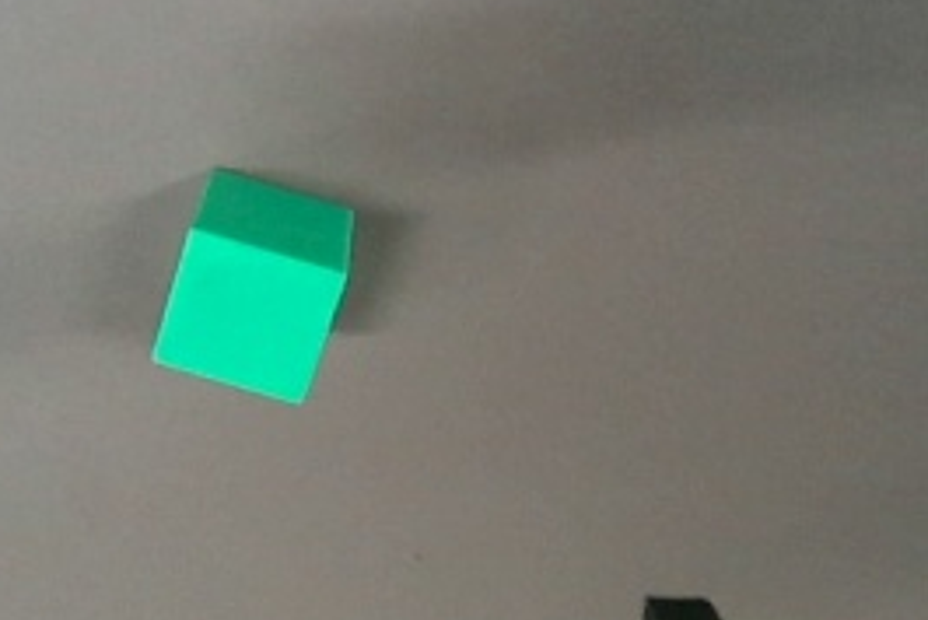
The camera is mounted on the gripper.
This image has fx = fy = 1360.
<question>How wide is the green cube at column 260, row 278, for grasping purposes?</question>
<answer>approx. 3.4 cm</answer>
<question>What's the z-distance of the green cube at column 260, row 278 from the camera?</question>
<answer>approx. 28.2 cm</answer>
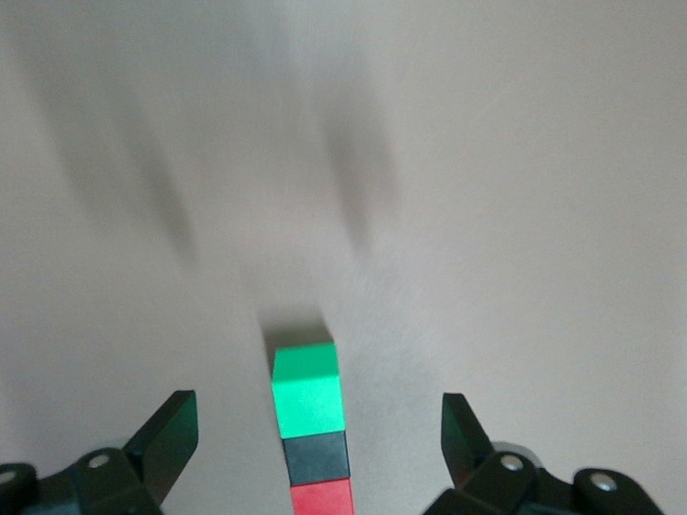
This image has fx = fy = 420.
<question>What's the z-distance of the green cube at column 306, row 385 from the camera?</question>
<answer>approx. 19.4 cm</answer>
